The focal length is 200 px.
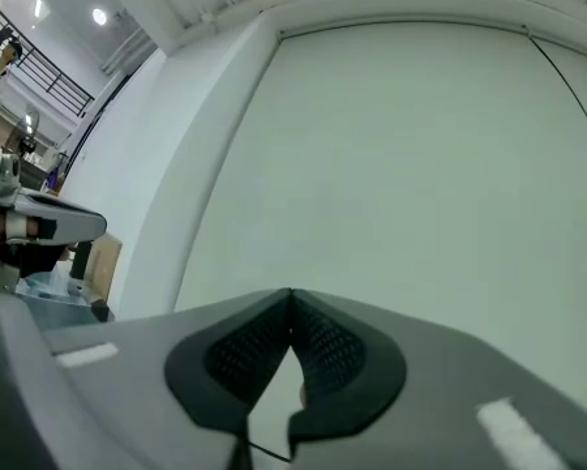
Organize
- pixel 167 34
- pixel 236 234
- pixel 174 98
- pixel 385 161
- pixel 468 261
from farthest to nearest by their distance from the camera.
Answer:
pixel 167 34 → pixel 174 98 → pixel 236 234 → pixel 385 161 → pixel 468 261

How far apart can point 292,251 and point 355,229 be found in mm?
192

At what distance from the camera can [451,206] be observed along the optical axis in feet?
1.478

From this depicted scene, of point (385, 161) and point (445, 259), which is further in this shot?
point (385, 161)

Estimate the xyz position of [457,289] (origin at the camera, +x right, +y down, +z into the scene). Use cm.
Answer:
(40.0, 15.1, 41.0)

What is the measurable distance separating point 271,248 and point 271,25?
4.769 ft

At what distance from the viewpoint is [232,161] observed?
77.5cm

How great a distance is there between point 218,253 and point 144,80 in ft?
7.162

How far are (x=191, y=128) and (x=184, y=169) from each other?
0.163 metres

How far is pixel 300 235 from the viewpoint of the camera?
1.938 ft

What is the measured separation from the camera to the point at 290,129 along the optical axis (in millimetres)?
709

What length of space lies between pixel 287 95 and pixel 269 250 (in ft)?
2.336

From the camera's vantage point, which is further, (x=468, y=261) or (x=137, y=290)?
(x=137, y=290)

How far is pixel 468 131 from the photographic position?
1.497ft

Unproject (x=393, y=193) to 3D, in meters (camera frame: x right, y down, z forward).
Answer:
(0.287, -0.110, 0.519)

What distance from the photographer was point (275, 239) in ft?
2.026

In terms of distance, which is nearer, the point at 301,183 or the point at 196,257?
the point at 301,183

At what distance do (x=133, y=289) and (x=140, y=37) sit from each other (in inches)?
253.15

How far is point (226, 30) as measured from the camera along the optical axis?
3.253 ft

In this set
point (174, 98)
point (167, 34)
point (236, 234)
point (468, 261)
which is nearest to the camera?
point (468, 261)

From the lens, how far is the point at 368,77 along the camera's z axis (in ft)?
2.095

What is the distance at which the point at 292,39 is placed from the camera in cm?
91.2

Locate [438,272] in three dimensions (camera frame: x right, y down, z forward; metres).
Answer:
(0.362, 0.107, 0.436)
